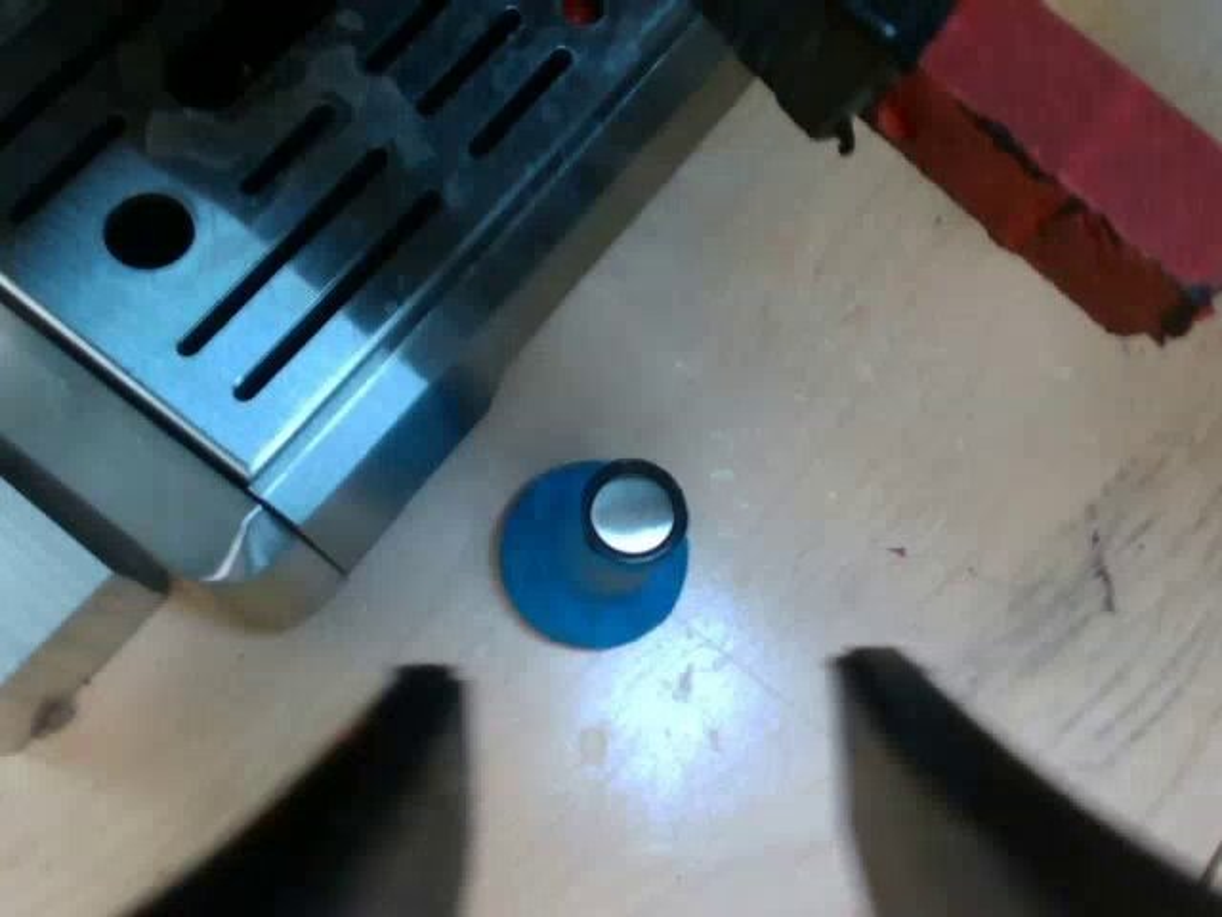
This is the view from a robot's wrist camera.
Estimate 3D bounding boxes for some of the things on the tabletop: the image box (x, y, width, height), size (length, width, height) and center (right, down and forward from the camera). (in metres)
blue coffee tamper: [500, 458, 189, 192]; [0.048, 0.039, 0.069]; [-0.004, 0.023, 0.281] m

